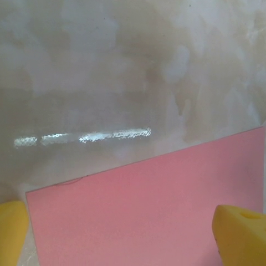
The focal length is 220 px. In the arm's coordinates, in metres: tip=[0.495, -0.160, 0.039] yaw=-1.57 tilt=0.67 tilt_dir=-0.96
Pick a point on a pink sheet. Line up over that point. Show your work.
Pink sheet: at (167, 205)
Where the gripper would land: (98, 199)
Offset right in the picture: about 0.047 m
Offset up in the picture: about -0.013 m
Picture right, in the arm's axes = (cos(yaw), sin(yaw)) = (cos(-1.57), sin(-1.57)) = (0.001, -1.000)
Picture up, in the arm's axes = (-sin(yaw), cos(yaw)) = (1.000, 0.001)
Move = offset right * picture right + offset up * picture up = 0.047 * (0.001, -1.000) + (-0.013) * (1.000, 0.001) = (-0.013, -0.047) m
Target = tip + move = (0.495, -0.160) + (-0.013, -0.047) = (0.482, -0.207) m
Length of the move = sqrt((-0.013)^2 + (-0.047)^2) = 0.049 m
Lined up before the move (within 0.02 m)? 0.049 >= 0.02, so no
